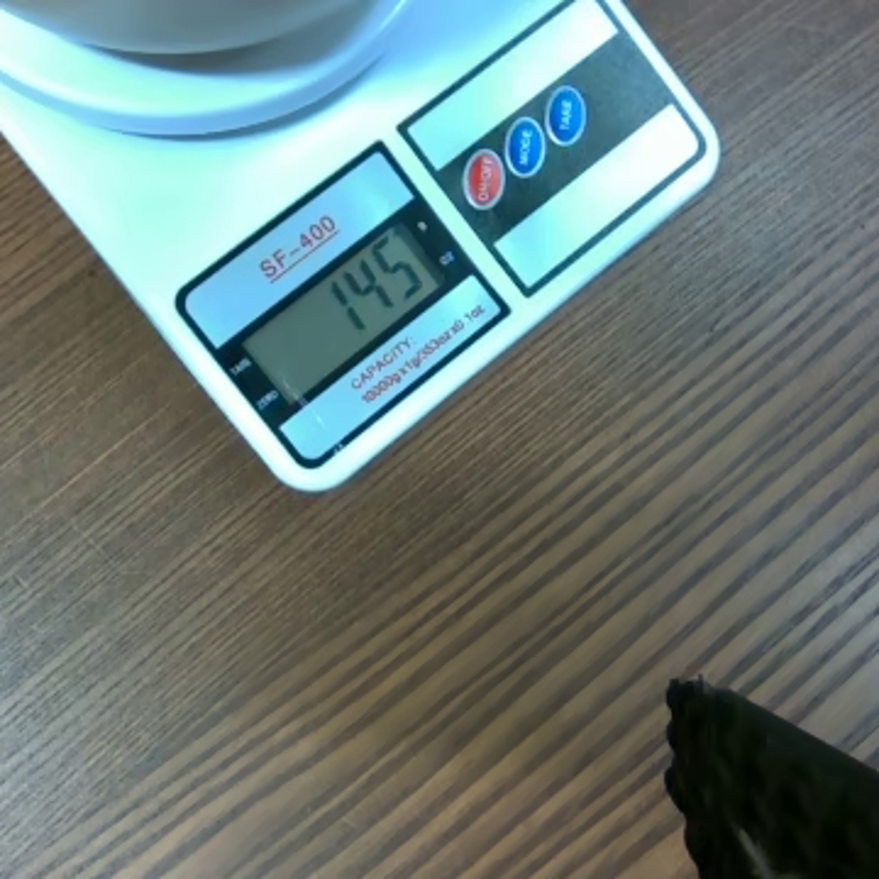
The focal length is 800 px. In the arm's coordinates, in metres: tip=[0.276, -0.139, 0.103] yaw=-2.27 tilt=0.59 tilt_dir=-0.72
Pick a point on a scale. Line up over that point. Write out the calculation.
Scale: pixel (347, 191)
Going straight down, the gripper lands at: (310, 626)
Offset right in the image ≈ 0.007 m
Offset up in the image ≈ 0.109 m
Image right, in the arm's axes = (cos(yaw), sin(yaw)) = (cos(-2.27), sin(-2.27)) = (-0.644, -0.765)
Image up, in the arm's axes = (-sin(yaw), cos(yaw)) = (0.765, -0.644)
Move = offset right × image right + offset up × image up = 0.007 × (-0.644, -0.765) + 0.109 × (0.765, -0.644) = (0.079, -0.076) m
New position = tip + move = (0.276, -0.139) + (0.079, -0.076) = (0.355, -0.215) m
Length of the move = √(0.079² + (-0.076)²) = 0.110 m
Lined up before moving (within 0.02 m)? 0.110 ≥ 0.02, so no
